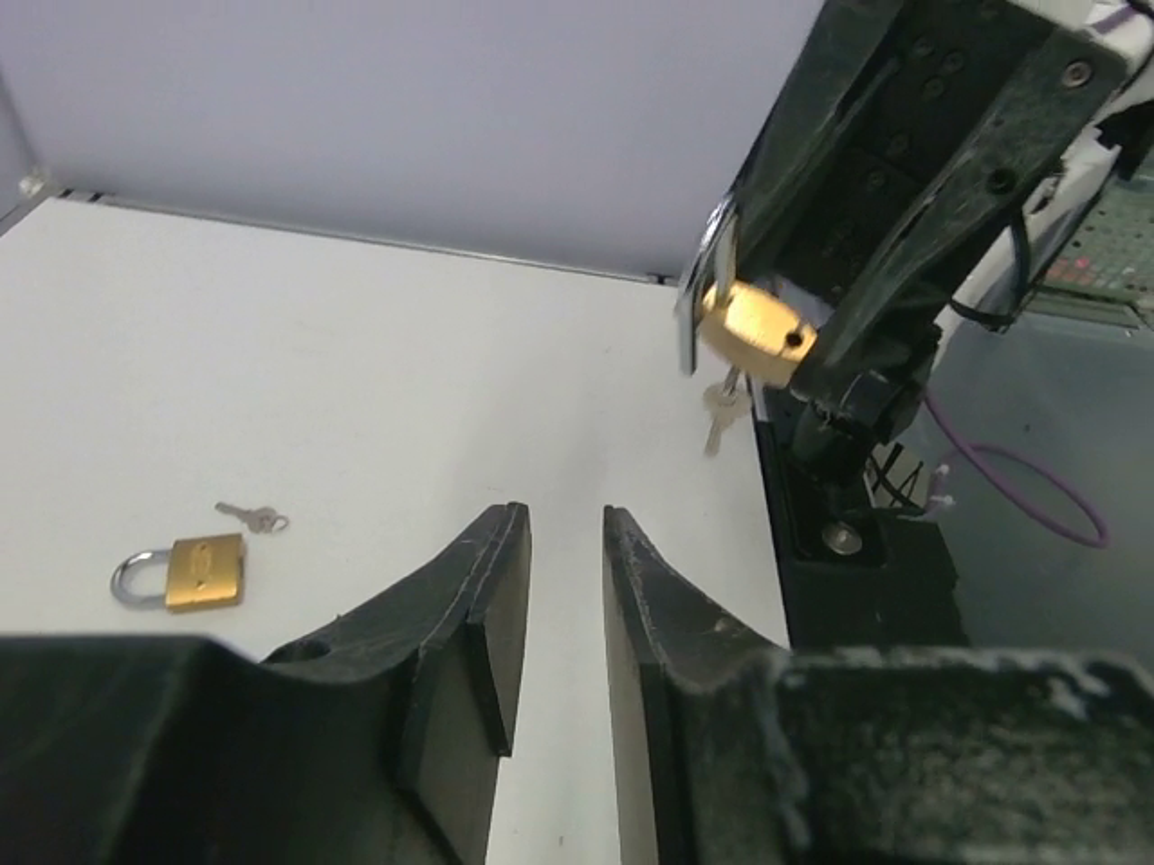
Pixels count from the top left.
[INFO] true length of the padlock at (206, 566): 8 centimetres
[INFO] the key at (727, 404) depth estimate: 61 centimetres
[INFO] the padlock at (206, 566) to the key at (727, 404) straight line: 41 centimetres
